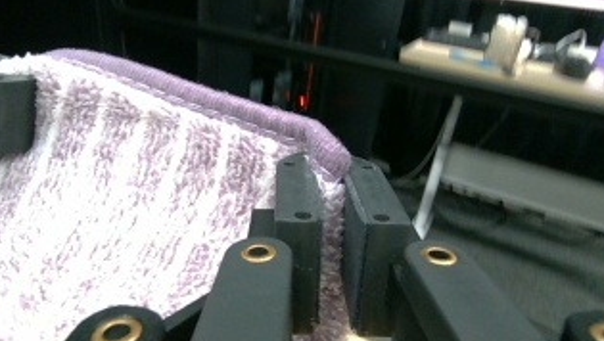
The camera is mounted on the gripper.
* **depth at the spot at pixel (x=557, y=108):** 80.7 centimetres
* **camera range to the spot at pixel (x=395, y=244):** 8.0 centimetres
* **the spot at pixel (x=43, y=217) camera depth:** 10.8 centimetres
